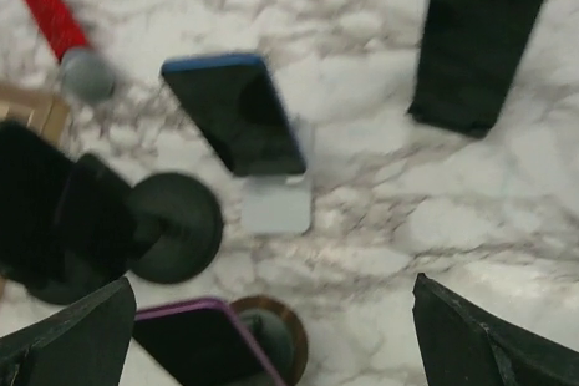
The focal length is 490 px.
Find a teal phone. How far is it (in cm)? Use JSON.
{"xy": [476, 42], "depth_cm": 33.6}
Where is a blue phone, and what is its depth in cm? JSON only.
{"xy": [233, 112], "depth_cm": 34.0}
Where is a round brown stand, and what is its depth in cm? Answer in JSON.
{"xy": [278, 341], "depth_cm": 42.4}
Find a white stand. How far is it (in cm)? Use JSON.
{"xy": [274, 207], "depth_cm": 45.2}
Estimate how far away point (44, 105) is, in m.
0.52
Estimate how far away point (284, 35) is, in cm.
48.7
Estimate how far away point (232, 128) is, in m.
0.36
